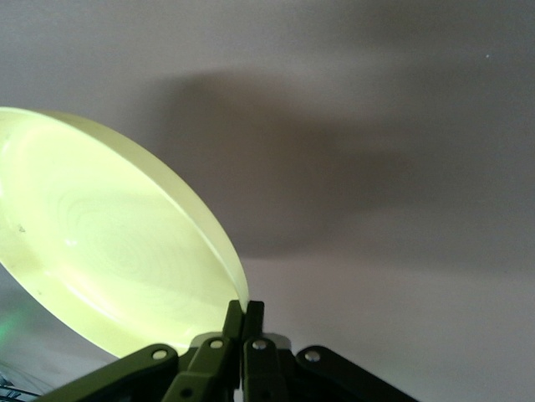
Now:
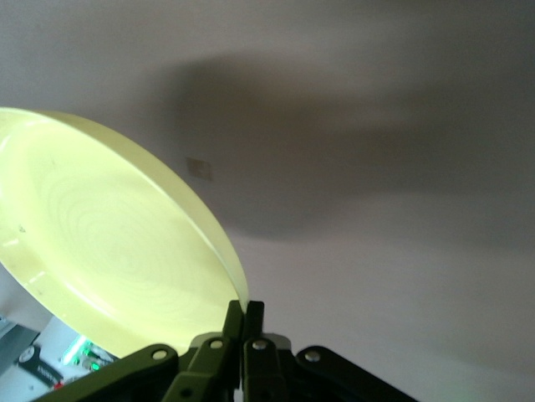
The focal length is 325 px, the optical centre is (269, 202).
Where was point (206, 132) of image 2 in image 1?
hidden
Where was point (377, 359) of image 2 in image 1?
hidden
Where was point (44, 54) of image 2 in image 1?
out of view
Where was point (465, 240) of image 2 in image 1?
hidden
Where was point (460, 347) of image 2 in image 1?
hidden
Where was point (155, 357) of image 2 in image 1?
on the gripper
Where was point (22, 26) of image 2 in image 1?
out of view
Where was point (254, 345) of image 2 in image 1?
on the gripper
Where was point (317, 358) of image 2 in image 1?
on the gripper
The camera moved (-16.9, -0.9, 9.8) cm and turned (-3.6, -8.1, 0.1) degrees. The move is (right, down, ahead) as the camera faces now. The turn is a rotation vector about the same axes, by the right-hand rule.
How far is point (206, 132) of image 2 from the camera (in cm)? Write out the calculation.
Same point in image 1: hidden, so can't triangulate
Depth by eye ≈ 30.0 cm
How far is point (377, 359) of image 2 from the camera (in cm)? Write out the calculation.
Same point in image 1: hidden, so can't triangulate
Depth by eye ≈ 41.0 cm
